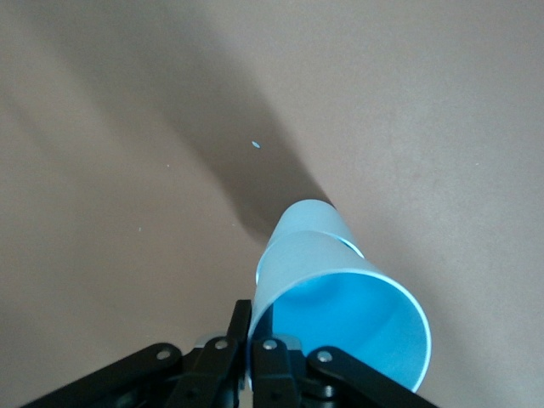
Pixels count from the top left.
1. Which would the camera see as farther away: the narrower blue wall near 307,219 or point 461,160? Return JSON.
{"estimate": "point 461,160"}
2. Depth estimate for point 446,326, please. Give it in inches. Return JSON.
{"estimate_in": 12.6}
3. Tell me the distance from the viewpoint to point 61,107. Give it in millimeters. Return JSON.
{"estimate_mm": 273}
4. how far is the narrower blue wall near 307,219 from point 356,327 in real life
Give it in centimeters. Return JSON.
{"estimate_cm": 7.6}
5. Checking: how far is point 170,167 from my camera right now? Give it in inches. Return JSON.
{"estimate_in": 11.2}
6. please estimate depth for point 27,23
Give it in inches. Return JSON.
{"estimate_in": 9.9}
